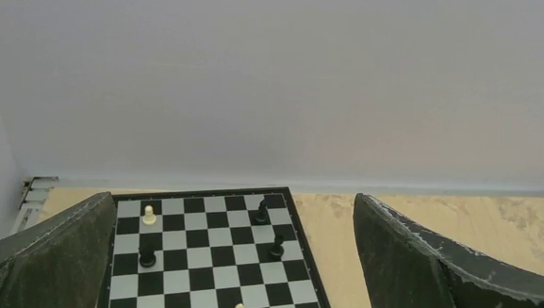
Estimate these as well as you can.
Input: the depth at the spot at column 477, row 186? Say it as you would aloud.
Output: eighty-seven centimetres
Input: Can you tell how far the spot at column 55, row 291 is from the camera? Say it as you would aloud.
Output: ten centimetres
Input: Depth estimate for the spot at column 446, row 79, please. Say it as you would aloud.
Output: sixty-nine centimetres
Input: Could you check which is nearer to the camera, the spot at column 356, row 42 or the spot at column 417, row 163?
Output: the spot at column 356, row 42
